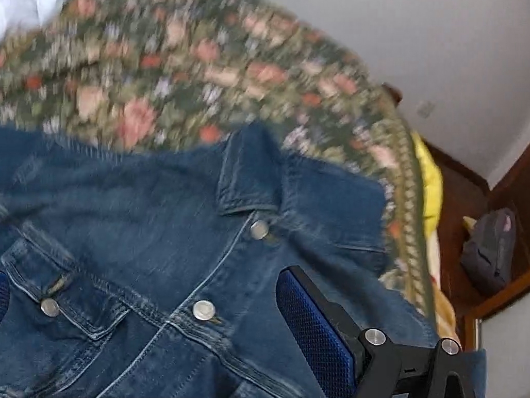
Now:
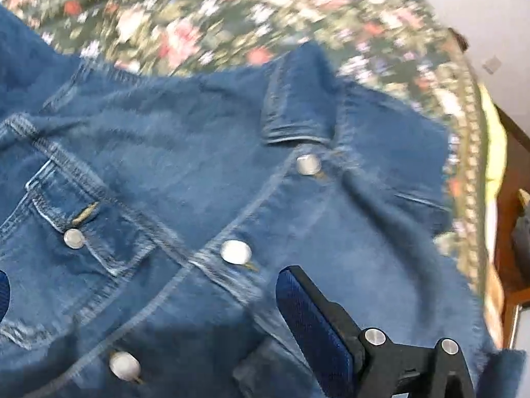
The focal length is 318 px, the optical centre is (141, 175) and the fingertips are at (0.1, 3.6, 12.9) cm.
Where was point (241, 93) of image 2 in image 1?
[195, 170]
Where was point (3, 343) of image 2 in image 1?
out of view
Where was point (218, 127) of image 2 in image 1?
[176, 200]
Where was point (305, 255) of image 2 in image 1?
[263, 306]
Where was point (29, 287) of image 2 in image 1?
[10, 354]
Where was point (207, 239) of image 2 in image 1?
[176, 301]
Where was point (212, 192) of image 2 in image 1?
[175, 260]
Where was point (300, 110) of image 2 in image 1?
[249, 183]
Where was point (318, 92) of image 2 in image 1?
[264, 165]
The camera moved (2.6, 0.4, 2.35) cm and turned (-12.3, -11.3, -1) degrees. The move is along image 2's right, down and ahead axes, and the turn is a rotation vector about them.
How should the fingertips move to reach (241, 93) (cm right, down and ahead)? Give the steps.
Match in image 1: (195, 170)
Lens distortion: too large to triangulate
Depth ≈ 25.6 cm
Right of the camera ≈ 8.5 cm
Down from the camera ≈ -7.0 cm
Offset = (right, down, depth) - fingertips = (8.5, -7.0, 25.6) - (0.1, 3.6, 12.9) = (8.4, -10.6, 12.7) cm
Is that point where the fingertips would close? no
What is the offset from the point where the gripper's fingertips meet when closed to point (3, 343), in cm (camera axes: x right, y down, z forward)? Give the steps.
Match in image 1: out of view, so can't triangulate
Depth ≈ 18.0 cm
Right of the camera ≈ -9.4 cm
Down from the camera ≈ 11.5 cm
Offset = (right, down, depth) - fingertips = (-9.4, 11.5, 18.0) - (0.1, 3.6, 12.9) = (-9.5, 7.9, 5.1) cm
Is that point where the fingertips would close? no
